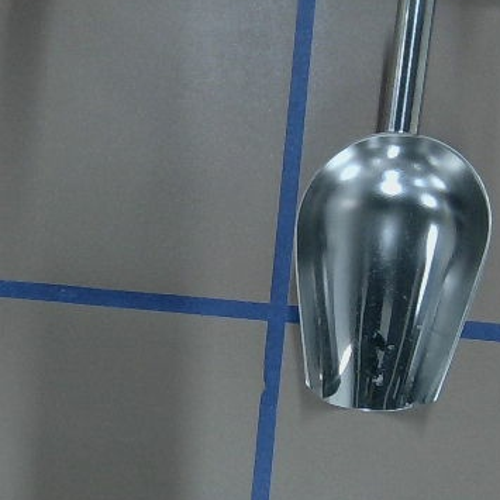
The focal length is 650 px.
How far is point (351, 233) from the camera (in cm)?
33.2
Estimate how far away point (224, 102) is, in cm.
37.2
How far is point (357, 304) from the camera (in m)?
0.337
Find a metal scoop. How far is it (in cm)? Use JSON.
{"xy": [396, 214], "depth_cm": 32.4}
